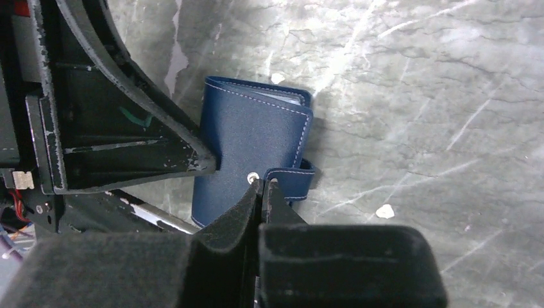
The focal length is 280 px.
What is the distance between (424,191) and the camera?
0.159 meters

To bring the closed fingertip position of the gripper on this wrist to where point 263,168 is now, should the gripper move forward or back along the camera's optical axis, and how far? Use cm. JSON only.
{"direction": "forward", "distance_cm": 2.0}

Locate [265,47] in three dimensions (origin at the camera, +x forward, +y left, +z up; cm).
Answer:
(17.6, 0.7, 6.6)

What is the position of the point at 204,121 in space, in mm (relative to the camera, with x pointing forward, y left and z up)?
(185, 48, 21)

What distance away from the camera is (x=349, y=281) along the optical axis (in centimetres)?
3.0

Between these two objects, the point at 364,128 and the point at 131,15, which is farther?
the point at 131,15

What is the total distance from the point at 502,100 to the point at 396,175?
0.207ft

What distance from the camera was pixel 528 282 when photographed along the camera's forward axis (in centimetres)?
14.9

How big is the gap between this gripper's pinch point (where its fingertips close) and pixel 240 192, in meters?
0.037

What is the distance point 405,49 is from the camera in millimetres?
147

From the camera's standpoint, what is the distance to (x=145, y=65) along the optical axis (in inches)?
8.55

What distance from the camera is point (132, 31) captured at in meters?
0.215

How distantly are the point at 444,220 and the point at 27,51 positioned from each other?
225mm

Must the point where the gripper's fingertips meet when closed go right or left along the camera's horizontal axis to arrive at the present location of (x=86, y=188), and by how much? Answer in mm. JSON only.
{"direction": "left", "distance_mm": 93}

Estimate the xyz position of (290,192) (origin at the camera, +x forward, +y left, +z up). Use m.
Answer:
(0.166, -0.008, -0.024)

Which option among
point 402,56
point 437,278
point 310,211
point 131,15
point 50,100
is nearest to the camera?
point 437,278

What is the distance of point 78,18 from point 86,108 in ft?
0.138

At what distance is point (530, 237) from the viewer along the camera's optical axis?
0.144 meters

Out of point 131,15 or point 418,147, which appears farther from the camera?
point 131,15

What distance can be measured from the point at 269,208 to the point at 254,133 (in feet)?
0.244

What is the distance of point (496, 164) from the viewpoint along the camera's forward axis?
0.466ft

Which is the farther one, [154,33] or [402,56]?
[154,33]

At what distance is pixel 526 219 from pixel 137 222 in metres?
0.290

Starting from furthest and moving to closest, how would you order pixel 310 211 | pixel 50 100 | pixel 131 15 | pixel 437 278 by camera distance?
pixel 131 15, pixel 310 211, pixel 50 100, pixel 437 278

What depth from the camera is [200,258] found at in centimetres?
3.8

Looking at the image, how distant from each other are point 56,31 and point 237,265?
13.3 centimetres

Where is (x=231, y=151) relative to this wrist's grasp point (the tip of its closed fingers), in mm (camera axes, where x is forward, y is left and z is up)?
(28, 23, 20)
